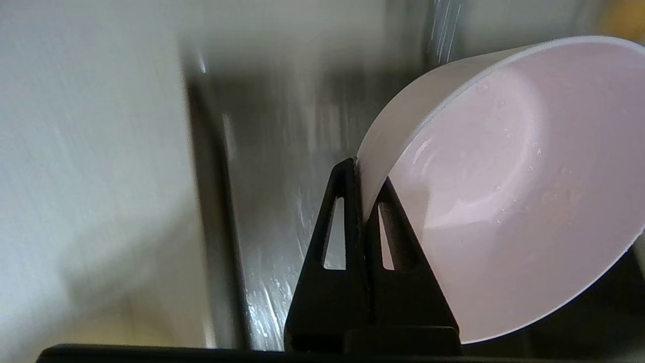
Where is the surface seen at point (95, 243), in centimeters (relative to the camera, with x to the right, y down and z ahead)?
(-19.1, 4.9, 27.1)

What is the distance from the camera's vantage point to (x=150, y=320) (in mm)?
267

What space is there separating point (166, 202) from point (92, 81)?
0.131m

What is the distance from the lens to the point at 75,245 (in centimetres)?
26.8

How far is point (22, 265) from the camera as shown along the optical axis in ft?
0.842

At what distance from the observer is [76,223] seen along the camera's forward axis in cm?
27.2

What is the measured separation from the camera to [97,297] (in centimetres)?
26.2

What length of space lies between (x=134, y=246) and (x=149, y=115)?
0.121m

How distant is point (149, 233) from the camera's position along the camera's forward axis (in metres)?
0.282

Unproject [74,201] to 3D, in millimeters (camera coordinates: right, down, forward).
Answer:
(-212, 15, 276)

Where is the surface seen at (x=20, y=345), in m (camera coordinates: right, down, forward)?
(-0.229, 0.121, 0.245)

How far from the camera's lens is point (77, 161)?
284 millimetres

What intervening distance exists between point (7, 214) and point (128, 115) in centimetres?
12.2

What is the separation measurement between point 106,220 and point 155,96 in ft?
0.402

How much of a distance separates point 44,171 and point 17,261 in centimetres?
7.5

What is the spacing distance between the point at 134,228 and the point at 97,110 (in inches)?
4.51

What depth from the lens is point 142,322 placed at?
0.265 m

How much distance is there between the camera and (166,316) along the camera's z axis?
0.885 feet
